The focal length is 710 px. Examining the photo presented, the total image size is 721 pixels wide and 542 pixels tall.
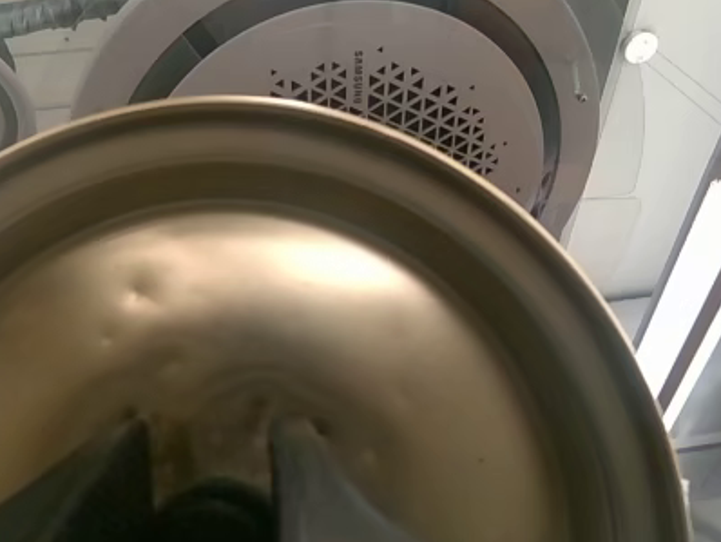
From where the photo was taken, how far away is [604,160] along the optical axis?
1.341m

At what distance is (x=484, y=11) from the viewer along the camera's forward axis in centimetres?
106.1

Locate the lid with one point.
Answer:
[240, 307]

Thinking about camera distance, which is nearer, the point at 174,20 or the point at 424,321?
the point at 424,321

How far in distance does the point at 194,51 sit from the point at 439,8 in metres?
0.363

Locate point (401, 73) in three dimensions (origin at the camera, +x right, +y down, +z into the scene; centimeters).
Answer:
(5.9, -29.5, 106.2)

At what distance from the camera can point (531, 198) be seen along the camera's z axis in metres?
1.260

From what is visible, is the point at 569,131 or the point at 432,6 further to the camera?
the point at 569,131

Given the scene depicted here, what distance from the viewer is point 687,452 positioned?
1.974 m

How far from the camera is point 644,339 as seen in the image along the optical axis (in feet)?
5.169

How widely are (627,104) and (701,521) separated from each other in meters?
1.945

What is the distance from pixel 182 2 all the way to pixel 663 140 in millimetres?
1241

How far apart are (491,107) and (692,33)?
0.752 metres

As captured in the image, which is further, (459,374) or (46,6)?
(46,6)

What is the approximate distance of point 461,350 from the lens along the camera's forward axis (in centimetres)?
15.0

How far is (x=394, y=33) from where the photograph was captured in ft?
3.390

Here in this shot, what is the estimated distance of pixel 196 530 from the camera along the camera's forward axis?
114 millimetres

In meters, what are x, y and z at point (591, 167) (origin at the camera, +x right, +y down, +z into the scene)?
(0.399, -0.181, 1.275)
